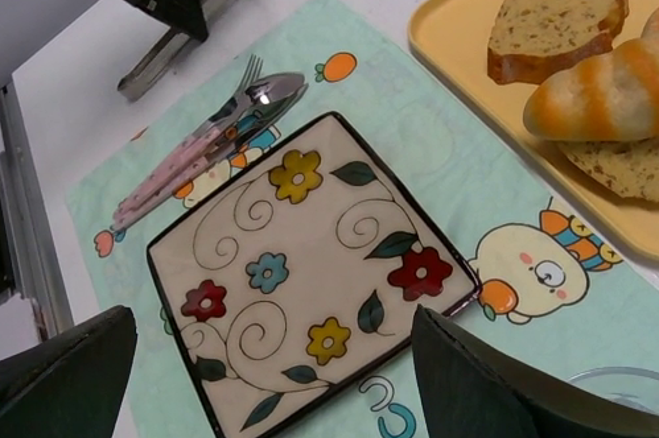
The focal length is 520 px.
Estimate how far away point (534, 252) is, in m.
0.342
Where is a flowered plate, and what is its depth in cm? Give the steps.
Location: (292, 280)
Opposite edges: (184, 357), (409, 198)
Span in the image = √((409 - 184)² + (357 - 198)²) = 276 px
Actual span ≈ 20.9 cm
Depth = focal length × actual span / span in the image = 520 × 20.9 / 276 = 39.4 cm
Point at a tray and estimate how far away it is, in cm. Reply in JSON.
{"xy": [450, 24], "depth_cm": 44.4}
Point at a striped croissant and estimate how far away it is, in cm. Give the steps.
Location: (639, 90)
Opposite edges: (613, 50), (646, 138)
Span in the image = √((646 - 613)² + (138 - 50)²) = 94 px
Actual span ≈ 5.6 cm
Depth = focal length × actual span / span in the image = 520 × 5.6 / 94 = 31.0 cm
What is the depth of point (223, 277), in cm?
42.7
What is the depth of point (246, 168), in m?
0.454
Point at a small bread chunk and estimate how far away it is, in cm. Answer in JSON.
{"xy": [563, 13], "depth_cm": 37.7}
